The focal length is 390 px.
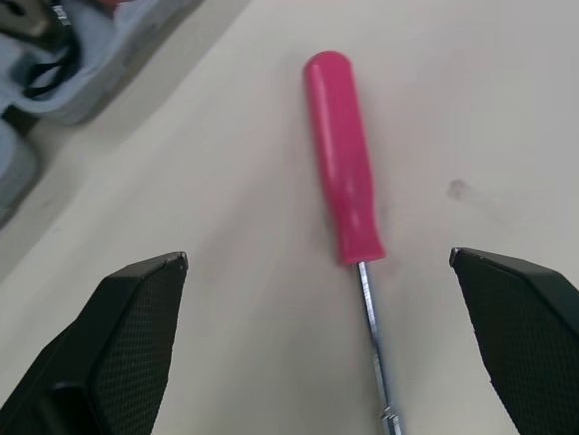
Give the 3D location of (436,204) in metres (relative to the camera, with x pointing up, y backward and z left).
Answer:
(0.005, -0.161, -0.060)

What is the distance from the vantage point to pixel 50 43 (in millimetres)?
161

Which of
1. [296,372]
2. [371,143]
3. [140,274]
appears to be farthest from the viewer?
[371,143]

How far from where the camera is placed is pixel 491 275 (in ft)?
0.275

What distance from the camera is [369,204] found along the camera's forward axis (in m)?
0.150

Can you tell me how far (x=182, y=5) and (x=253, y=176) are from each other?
0.262 feet

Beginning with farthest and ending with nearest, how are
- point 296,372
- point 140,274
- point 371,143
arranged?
point 371,143, point 296,372, point 140,274

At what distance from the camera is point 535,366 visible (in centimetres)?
6.9

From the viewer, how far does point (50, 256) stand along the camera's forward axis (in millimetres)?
153

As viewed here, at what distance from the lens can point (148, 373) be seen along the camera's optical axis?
0.072 metres

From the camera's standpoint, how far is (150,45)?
0.172m

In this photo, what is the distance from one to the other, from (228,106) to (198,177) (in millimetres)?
34

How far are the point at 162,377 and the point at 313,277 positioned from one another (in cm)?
8.4

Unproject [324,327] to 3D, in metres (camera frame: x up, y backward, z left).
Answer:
(-0.042, -0.150, -0.014)

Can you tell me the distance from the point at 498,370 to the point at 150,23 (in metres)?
0.172

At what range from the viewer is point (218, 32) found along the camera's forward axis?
0.175 meters

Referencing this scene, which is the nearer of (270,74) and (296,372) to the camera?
(296,372)

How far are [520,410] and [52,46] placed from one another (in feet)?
0.655

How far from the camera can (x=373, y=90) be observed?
6.77 inches

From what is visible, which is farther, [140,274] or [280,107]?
[280,107]

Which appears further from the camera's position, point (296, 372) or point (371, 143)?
point (371, 143)

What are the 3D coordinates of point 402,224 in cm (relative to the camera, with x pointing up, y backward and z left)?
(-0.3, -15.9, -4.6)

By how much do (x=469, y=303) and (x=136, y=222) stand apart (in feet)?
0.407
